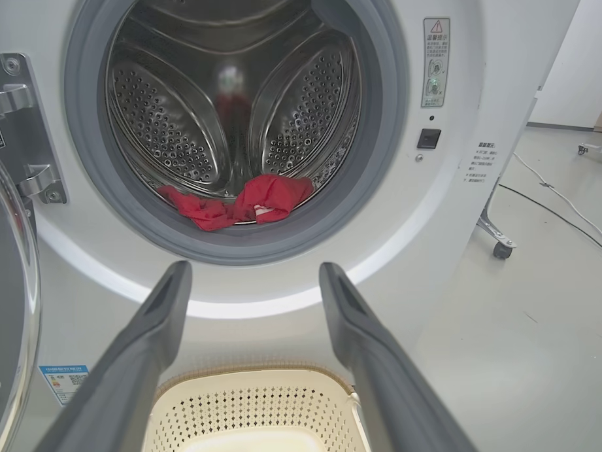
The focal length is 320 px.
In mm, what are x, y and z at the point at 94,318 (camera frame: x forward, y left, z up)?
(353, 250, -112)

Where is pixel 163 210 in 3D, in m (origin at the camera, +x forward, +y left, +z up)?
(0.357, 0.160, 0.017)

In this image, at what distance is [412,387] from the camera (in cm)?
6.2

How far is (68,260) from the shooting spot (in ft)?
1.020

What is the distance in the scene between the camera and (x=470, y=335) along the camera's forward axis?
75.4 cm

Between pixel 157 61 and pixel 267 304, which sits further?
pixel 157 61

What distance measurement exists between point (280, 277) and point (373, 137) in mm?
197

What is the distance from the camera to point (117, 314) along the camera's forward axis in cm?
35.7

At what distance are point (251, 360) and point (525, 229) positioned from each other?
4.012 ft

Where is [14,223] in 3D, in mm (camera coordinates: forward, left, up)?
(148, 150, 2)

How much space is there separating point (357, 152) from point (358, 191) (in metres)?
0.044

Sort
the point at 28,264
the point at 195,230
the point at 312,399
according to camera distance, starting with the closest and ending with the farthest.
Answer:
the point at 28,264 < the point at 195,230 < the point at 312,399

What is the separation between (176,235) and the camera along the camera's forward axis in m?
0.347

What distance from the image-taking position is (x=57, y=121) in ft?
0.866

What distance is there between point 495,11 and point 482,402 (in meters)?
0.621

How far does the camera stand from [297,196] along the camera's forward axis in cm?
43.2

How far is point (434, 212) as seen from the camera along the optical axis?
384 mm

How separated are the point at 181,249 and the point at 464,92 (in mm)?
333

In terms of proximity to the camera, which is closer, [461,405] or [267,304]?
[267,304]

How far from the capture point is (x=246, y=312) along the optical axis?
1.327 ft

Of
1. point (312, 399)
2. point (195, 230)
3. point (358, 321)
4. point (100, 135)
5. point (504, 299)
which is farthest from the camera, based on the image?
point (504, 299)

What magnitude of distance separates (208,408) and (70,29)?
46.9 centimetres

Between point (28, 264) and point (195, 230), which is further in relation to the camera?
point (195, 230)
